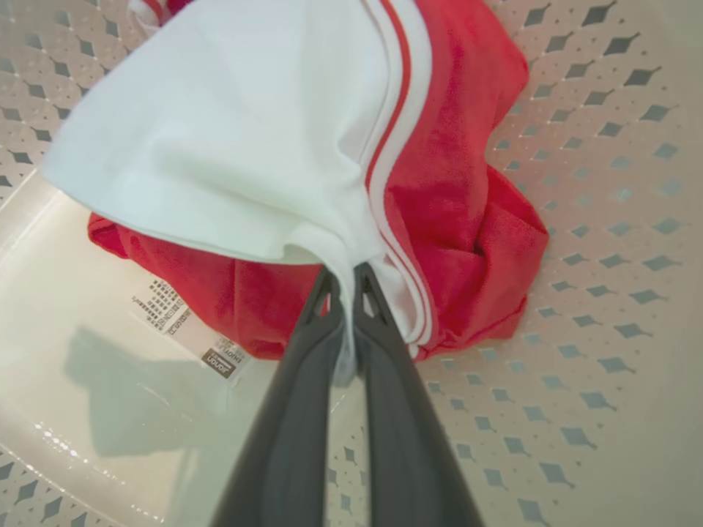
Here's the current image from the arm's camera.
Estimate how far from the lens the point at column 497, row 120 is.
a: 7.6 centimetres
b: 27.4 centimetres
c: 14.4 centimetres
c
What's the depth of the paper label at column 190, row 333 in this frame?
a: 8.5 centimetres
b: 4.2 centimetres
c: 17.2 centimetres
d: 2.1 centimetres
c
Work out how far the point at column 42, row 286 is from the camera's viewpoint.
a: 15.3 centimetres
b: 5.7 centimetres
c: 25.2 centimetres
d: 9.3 centimetres
a
In terms of distance from the camera, does the point at column 196, row 340 exceed the point at column 666, row 38?
a: No
b: Yes
b
